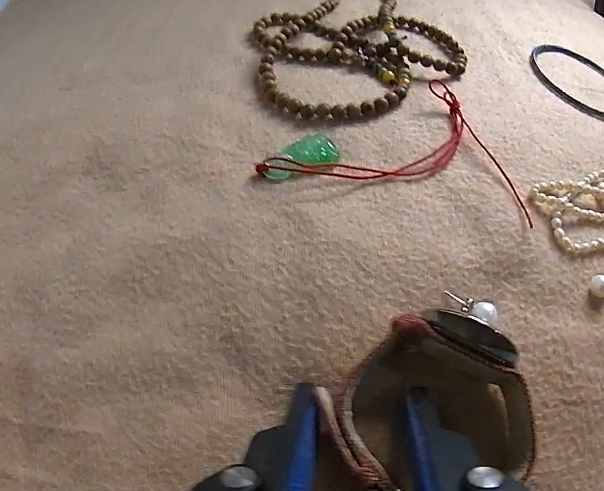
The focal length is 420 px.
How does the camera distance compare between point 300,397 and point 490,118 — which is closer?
point 300,397

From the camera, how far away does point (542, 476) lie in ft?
0.320

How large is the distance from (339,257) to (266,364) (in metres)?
0.043

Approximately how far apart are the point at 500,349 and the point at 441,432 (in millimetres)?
31

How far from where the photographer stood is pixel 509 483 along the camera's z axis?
0.065 m

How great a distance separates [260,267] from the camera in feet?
0.456

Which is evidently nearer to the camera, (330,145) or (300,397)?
(300,397)

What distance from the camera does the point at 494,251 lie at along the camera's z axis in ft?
0.452

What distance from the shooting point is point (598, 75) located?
0.202 meters

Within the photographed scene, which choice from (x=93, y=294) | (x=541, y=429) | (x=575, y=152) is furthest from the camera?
(x=575, y=152)

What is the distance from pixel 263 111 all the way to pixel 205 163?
0.119ft

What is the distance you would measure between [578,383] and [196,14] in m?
0.282

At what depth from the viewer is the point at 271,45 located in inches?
8.00

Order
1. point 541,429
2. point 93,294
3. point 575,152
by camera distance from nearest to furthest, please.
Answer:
point 541,429, point 93,294, point 575,152

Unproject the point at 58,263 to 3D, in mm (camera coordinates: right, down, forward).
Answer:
(-96, 4, 145)

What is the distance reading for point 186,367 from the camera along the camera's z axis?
12.3 cm

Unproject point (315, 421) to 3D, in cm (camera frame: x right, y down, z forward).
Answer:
(0.3, 4.7, 10.6)

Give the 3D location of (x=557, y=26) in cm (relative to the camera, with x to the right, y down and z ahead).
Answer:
(17.7, -16.8, 23.5)

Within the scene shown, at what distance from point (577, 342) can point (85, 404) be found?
16.7 centimetres

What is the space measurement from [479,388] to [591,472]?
0.164 ft

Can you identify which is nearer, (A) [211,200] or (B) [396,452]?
(B) [396,452]

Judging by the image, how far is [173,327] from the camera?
0.129m

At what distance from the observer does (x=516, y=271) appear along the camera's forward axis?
0.438 ft
